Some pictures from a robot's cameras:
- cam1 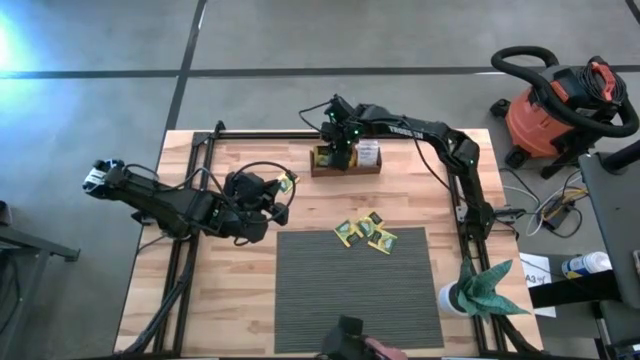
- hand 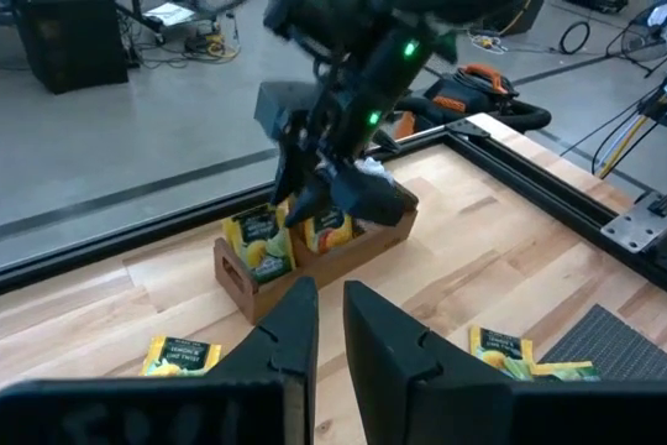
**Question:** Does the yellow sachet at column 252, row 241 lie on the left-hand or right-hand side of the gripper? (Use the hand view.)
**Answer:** left

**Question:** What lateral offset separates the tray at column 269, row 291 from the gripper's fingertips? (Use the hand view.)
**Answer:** 39 mm left

